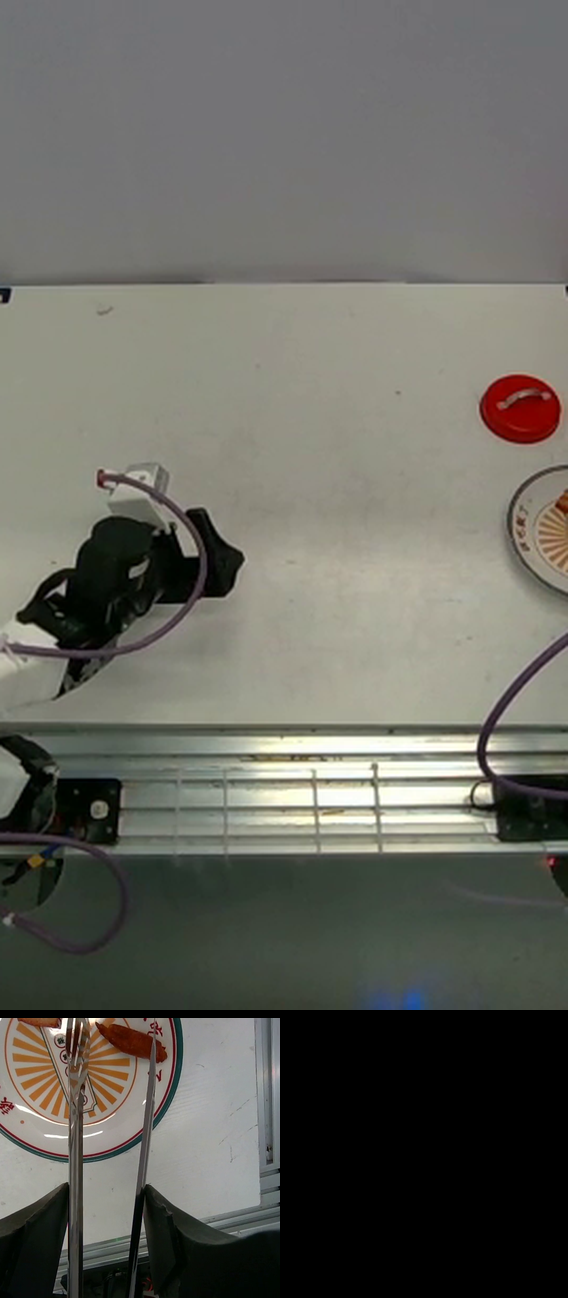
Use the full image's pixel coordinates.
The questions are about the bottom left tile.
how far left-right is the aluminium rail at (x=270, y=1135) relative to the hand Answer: 197 millimeters to the right
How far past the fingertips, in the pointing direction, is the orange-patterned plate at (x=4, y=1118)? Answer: 100 millimeters
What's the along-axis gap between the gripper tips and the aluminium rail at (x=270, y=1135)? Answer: 126 millimeters
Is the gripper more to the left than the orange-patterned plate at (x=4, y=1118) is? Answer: no
